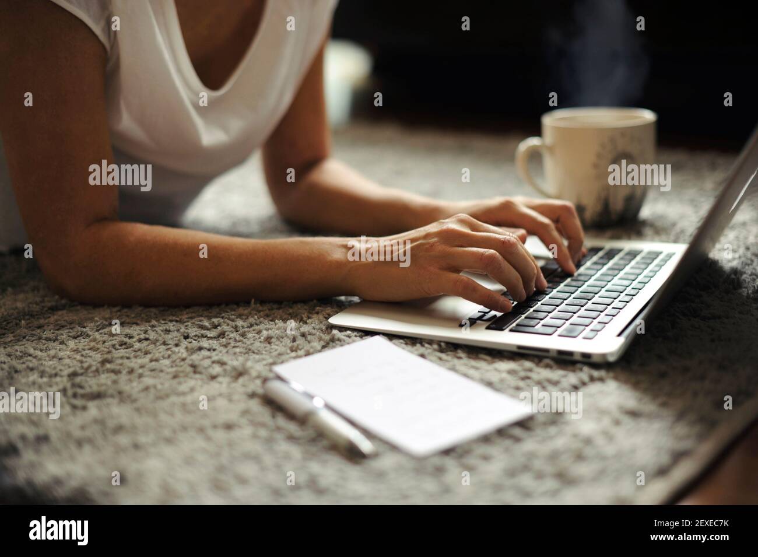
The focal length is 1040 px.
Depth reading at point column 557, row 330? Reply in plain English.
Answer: The camera is 730 millimeters from point column 557, row 330.
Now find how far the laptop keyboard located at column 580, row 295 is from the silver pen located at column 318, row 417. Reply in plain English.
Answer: Approximately 243 millimeters.
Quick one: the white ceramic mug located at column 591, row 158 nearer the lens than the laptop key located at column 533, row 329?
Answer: Nope.
